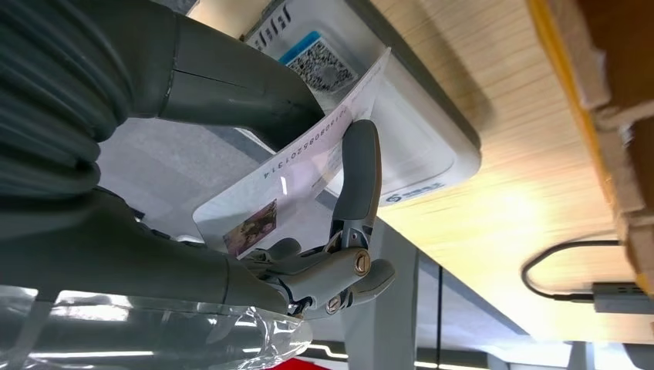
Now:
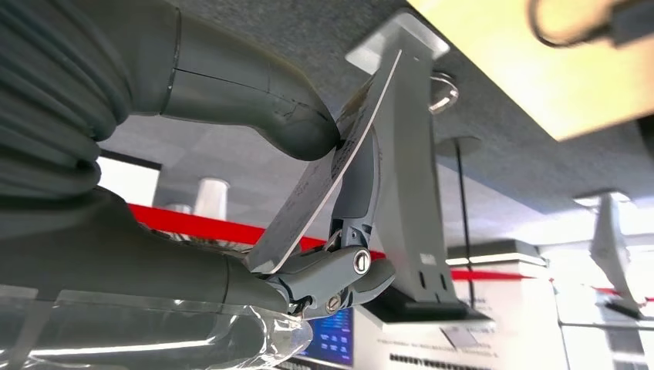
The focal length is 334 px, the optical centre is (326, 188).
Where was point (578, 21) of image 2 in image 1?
[564, 286]
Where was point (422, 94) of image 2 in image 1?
hidden
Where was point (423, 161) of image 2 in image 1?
[405, 284]
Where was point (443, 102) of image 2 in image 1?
hidden
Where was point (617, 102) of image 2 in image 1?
[596, 332]
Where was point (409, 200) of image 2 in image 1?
[384, 326]
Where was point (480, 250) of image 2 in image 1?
[450, 357]
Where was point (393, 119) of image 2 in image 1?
[382, 238]
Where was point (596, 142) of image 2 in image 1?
hidden
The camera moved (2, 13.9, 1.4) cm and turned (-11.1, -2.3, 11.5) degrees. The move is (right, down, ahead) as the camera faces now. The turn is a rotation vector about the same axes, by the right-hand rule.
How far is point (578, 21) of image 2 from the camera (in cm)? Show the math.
Same point in image 1: (564, 286)
Lens distortion: small
Without the rotation = (564, 286) rotated by (11.1, 2.3, -11.5) degrees = (587, 171)
Parallax in y = 171 − 21 = 150 px
Pixels from centre = 171 − 188 = -17 px
Depth = (focal length × move down − pixels from centre × move ahead) ÷ parallax = (334 × 13.9 − (-17) × 1.4) ÷ 150 = (4642.6 − (-23.8)) ÷ 150 = 4666.4 ÷ 150 = 31.1 cm
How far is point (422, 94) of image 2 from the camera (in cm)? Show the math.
Same point in image 1: hidden, so can't triangulate
Depth by eye ≈ 127.0 cm
